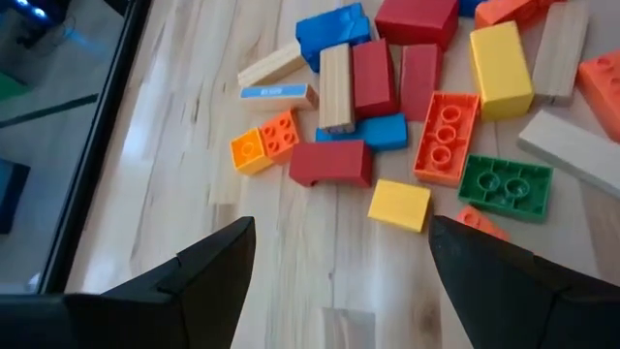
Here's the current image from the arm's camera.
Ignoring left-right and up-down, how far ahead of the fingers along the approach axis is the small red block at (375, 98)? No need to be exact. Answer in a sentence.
Looking down the gripper's axis, the fingertips are behind the small red block at (375, 98) by 15 cm.
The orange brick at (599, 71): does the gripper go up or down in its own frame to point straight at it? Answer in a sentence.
To aim directly at the orange brick at (599, 71), the end effector must shift, in its own frame, up.
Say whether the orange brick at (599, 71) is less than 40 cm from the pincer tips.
yes
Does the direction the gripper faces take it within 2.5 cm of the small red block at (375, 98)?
no
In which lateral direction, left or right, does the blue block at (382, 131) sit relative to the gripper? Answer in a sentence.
Horizontally, the blue block at (382, 131) is offset from the gripper to the right.
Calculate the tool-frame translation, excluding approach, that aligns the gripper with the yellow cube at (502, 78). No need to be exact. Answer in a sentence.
Aligning the claw with the yellow cube at (502, 78) in the tool frame takes 12 cm right and 5 cm up.
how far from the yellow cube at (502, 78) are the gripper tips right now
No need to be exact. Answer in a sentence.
The distance separating the yellow cube at (502, 78) from the fingertips is 18 cm.
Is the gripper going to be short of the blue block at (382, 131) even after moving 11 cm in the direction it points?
yes
